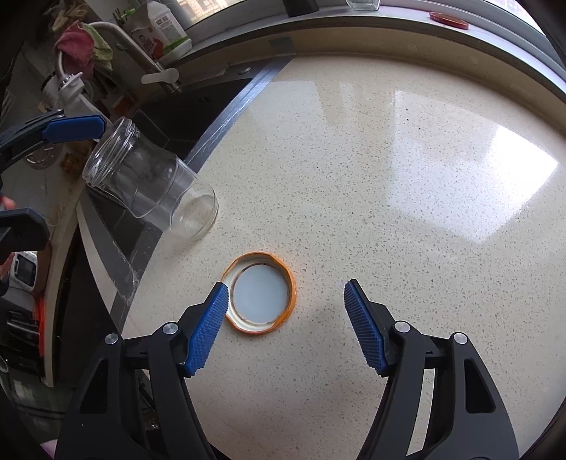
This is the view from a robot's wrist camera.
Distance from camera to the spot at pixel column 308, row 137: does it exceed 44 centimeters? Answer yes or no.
No.

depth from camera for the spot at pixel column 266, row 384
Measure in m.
Maybe 0.12 meters.

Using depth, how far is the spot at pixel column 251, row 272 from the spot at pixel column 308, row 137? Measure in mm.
roughly 133 millimeters

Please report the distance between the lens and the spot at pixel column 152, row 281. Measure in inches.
The spot at pixel column 152, row 281 sits about 8 inches away.

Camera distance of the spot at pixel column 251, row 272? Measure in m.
Maybe 0.16 meters.

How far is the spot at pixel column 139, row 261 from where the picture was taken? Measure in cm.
Depth: 21 centimeters.

